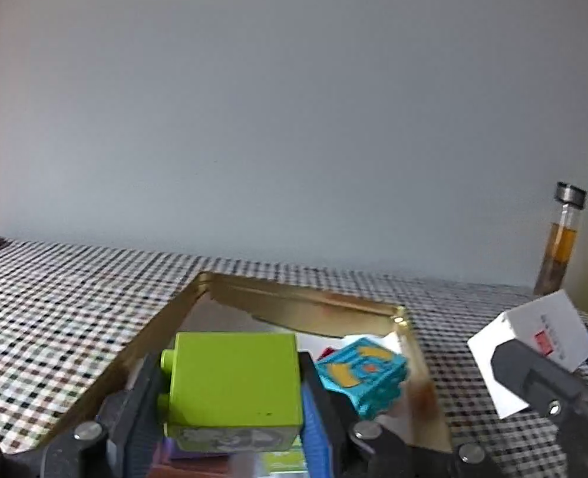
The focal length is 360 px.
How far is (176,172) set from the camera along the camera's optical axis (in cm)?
47.5

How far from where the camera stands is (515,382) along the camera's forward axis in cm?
11.6

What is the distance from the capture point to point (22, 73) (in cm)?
39.8

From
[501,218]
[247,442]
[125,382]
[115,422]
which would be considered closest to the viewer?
[115,422]

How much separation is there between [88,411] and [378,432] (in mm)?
150

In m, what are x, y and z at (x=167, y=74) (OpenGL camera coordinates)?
(-0.164, 0.230, -0.435)

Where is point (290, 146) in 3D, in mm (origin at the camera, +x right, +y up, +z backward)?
(-3, 126, -482)

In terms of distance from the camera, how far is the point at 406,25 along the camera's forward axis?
1.451ft

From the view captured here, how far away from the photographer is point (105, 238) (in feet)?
1.602

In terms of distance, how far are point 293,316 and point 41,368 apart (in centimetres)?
22.4

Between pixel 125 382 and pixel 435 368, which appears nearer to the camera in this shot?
pixel 125 382

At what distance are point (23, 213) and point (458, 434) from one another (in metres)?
0.638

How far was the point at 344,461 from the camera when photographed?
68 mm

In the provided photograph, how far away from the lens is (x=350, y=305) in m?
0.319

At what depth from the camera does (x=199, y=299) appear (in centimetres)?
31.8

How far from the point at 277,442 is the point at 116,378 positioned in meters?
0.129

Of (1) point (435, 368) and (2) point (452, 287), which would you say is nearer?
(1) point (435, 368)

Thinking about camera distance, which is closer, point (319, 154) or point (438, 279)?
point (319, 154)

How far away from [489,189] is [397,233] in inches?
7.19

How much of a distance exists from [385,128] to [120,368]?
1.468 ft

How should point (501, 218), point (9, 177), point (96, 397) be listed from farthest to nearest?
point (501, 218) > point (9, 177) > point (96, 397)

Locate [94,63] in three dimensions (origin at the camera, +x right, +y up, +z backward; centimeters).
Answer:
(-27.1, 26.2, -41.5)

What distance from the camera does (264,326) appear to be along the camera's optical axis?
32.4 cm
